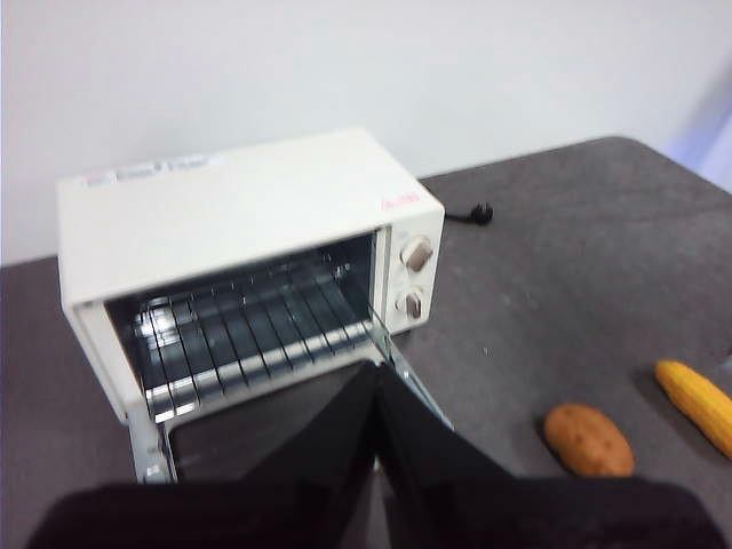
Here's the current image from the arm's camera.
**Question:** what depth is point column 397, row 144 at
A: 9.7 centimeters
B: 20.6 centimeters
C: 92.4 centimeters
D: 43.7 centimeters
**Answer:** C: 92.4 centimeters

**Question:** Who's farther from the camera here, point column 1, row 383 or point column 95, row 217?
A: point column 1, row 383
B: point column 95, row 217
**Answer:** A: point column 1, row 383

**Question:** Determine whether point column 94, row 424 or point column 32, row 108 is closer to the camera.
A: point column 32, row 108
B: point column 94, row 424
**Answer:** B: point column 94, row 424

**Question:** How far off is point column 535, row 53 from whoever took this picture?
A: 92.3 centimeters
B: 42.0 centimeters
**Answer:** A: 92.3 centimeters

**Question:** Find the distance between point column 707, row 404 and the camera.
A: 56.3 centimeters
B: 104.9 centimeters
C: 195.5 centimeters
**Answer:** A: 56.3 centimeters

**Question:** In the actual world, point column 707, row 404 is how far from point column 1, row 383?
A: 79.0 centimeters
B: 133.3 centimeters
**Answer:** A: 79.0 centimeters

